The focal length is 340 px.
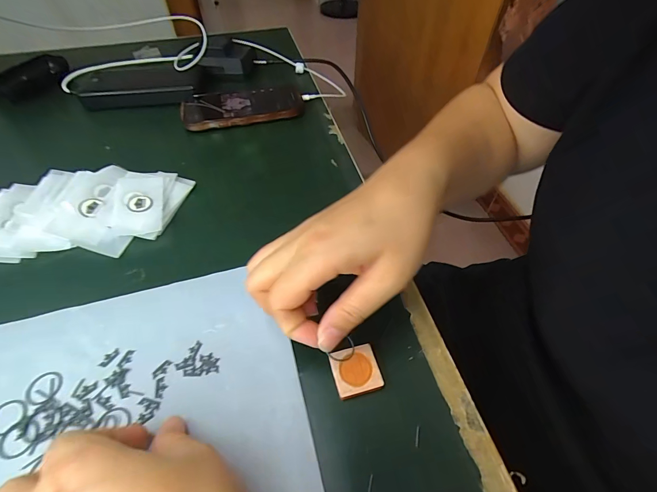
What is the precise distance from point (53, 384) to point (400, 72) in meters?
1.302

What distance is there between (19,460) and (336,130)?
393 millimetres

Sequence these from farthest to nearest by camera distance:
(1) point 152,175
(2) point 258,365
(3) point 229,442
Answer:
(1) point 152,175, (2) point 258,365, (3) point 229,442

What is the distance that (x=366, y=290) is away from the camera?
0.638 feet

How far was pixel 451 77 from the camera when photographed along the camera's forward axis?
1.059 meters

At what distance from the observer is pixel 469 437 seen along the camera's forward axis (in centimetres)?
20.0

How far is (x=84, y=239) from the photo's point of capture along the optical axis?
28.7 cm

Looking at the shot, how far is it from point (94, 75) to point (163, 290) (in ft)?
1.260

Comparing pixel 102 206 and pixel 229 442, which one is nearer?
pixel 229 442

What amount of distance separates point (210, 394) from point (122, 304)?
10.5cm

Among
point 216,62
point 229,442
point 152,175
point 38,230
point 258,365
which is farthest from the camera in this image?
point 216,62

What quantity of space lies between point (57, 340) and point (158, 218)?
0.121 meters

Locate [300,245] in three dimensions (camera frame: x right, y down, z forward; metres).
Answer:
(-0.017, -0.001, 0.197)

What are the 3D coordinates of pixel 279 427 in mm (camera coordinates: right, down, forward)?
(-29, 110, 204)

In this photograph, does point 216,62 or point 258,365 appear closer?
point 258,365

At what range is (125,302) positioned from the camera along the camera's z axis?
26.0 cm

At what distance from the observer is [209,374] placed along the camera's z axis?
0.224 metres

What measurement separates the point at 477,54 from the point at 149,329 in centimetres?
116.0

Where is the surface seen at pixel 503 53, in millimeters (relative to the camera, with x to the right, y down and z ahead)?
(445, -490, 857)

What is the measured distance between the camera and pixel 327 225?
0.196 meters

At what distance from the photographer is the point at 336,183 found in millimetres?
361

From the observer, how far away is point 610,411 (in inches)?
7.75

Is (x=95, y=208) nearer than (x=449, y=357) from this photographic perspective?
No
